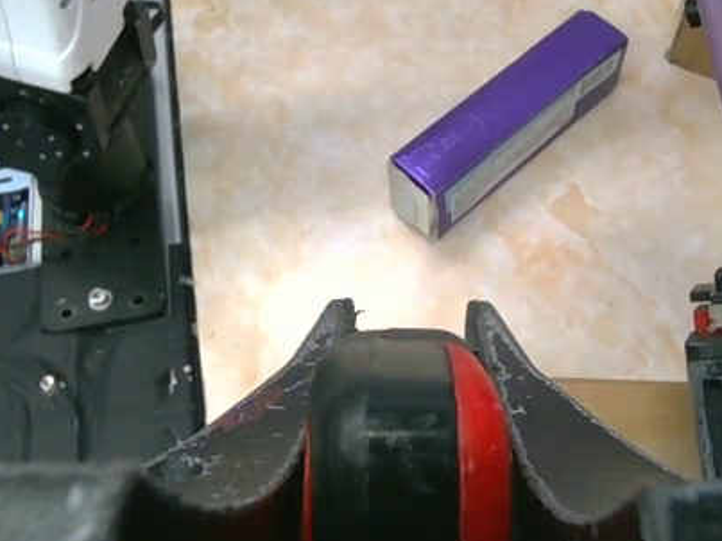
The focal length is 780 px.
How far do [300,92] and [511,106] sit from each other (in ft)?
0.517

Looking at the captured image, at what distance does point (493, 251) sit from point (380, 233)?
0.072 m

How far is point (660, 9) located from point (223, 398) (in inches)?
16.87

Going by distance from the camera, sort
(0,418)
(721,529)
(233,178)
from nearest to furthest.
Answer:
1. (721,529)
2. (0,418)
3. (233,178)

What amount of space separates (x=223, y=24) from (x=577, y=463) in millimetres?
556

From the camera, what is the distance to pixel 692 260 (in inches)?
18.57

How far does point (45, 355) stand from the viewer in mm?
458

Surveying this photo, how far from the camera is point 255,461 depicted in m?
0.079

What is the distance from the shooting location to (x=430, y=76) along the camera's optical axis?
1.798 ft

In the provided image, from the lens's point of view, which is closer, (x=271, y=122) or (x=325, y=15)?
(x=271, y=122)

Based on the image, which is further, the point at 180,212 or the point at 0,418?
the point at 180,212

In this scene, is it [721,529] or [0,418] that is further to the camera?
[0,418]

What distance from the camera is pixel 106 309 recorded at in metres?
0.464

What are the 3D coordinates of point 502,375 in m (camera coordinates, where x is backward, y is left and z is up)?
(-0.105, -0.019, -0.014)

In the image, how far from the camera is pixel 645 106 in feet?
1.731

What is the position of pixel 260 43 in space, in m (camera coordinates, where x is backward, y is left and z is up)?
(-0.569, 0.073, 0.167)

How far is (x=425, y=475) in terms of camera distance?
7.3 centimetres

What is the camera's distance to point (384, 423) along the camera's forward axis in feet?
0.248

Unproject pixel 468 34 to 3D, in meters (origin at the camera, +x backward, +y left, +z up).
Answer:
(-0.565, -0.081, 0.176)

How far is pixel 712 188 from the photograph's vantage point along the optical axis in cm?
49.5

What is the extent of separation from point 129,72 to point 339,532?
1.255 ft

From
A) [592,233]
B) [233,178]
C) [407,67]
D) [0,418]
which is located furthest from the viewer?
[407,67]

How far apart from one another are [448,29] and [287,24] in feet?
0.396
